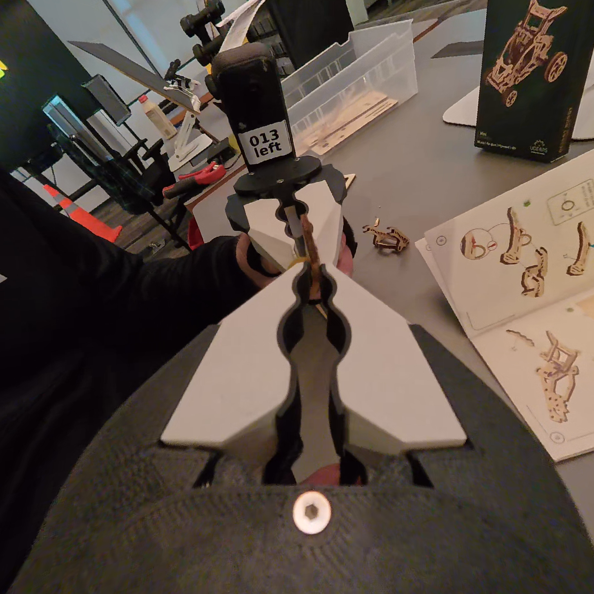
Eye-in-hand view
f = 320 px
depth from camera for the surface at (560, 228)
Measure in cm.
19 cm
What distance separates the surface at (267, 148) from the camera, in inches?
10 in
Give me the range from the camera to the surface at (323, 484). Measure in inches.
9 in
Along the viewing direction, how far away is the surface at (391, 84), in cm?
51 cm
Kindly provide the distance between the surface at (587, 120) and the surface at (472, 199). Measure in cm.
14 cm
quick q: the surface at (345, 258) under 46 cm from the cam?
yes
